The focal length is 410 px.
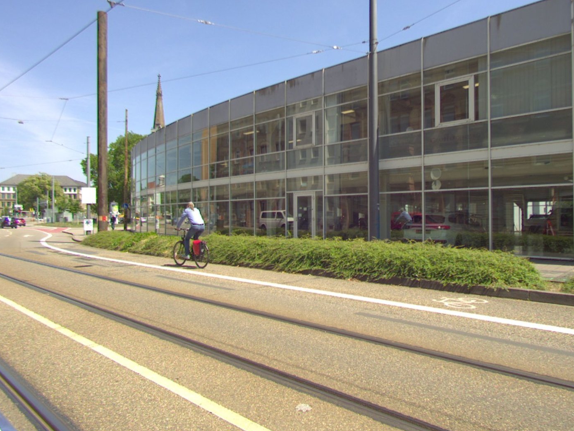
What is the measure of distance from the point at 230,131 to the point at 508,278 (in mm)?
16185

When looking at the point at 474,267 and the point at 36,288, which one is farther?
the point at 36,288

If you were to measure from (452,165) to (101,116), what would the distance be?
1935 centimetres

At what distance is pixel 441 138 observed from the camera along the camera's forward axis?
42.3 feet

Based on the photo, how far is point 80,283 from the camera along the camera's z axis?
9.42m

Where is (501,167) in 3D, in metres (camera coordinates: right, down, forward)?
(6.81, -1.47, 12.61)

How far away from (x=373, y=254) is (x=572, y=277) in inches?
151

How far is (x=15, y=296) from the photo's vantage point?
810 cm

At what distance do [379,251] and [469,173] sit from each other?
6.11 m

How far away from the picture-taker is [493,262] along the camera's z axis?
25.1ft

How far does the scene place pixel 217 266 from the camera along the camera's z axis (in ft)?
36.8

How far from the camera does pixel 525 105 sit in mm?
11344

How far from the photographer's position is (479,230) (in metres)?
15.5

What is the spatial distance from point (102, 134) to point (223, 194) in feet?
24.4

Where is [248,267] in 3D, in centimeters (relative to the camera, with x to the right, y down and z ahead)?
(-107, 143, 1186)

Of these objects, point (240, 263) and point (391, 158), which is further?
point (391, 158)

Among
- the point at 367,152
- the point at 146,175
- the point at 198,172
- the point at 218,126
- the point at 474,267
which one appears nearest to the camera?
the point at 474,267

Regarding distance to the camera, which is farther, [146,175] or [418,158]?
[146,175]

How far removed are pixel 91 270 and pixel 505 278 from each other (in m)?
10.4

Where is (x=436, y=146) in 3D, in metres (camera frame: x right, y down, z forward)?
(4.87, -2.19, 13.08)

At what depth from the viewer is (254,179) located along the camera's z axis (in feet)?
64.1

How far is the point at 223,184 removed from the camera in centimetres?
2144

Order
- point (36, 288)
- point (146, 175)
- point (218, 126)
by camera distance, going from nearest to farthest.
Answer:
1. point (36, 288)
2. point (218, 126)
3. point (146, 175)
